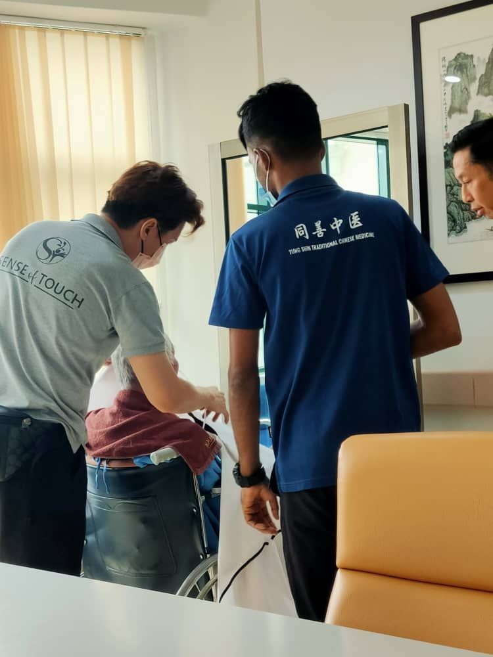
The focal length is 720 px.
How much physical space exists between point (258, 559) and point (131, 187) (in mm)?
1068

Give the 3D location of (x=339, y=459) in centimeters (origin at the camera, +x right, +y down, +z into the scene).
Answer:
(13, 19, 104)

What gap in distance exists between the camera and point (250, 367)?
1.54 meters

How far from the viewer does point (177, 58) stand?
10.4 feet

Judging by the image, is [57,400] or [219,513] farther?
[219,513]

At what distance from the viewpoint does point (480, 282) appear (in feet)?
7.59

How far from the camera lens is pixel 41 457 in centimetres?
158

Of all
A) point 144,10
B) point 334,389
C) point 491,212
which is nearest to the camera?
point 334,389

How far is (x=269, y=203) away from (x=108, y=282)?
1.16 meters

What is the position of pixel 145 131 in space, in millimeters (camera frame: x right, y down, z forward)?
(-457, -891, 3254)

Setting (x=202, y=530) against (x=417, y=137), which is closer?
(x=202, y=530)

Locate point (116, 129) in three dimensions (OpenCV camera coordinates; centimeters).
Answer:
(-58, -89, 320)

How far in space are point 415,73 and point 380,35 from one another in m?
0.21

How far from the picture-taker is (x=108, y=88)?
3.15 metres

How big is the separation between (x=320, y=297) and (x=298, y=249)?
104 mm

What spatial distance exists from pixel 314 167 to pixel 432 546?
2.87ft

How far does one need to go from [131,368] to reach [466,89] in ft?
4.56

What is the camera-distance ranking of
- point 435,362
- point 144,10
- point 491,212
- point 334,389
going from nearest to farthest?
point 334,389
point 491,212
point 435,362
point 144,10

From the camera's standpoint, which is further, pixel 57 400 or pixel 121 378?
pixel 121 378

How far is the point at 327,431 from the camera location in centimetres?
141

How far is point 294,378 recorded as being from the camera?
145 centimetres

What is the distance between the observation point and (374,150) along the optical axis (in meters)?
2.31

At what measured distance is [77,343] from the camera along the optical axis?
1.62 meters
